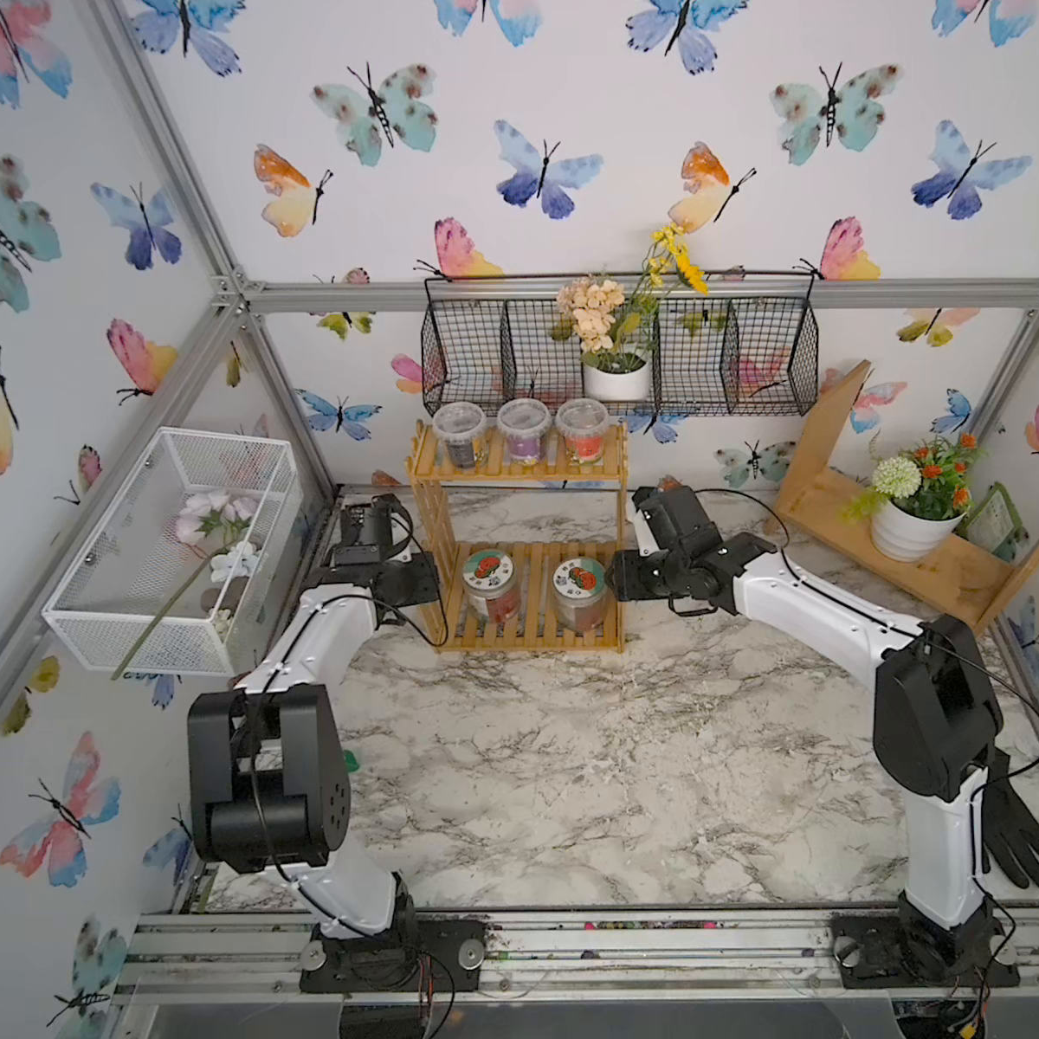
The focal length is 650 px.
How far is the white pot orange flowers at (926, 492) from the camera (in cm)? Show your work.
Edge pixels: (891, 458), (960, 526)
Actual size ≈ 14.0 cm
Size in pixels = √((960 − 891)² + (526 − 458)²) = 97 px
Distance = focal length × actual size ÷ size in pixels = 650 × 14.0 ÷ 97 = 93.8 cm
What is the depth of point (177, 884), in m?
0.85
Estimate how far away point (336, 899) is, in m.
0.56
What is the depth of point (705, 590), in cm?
68.4
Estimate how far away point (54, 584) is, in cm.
60.1
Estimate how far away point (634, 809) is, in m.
0.86
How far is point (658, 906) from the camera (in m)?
0.80
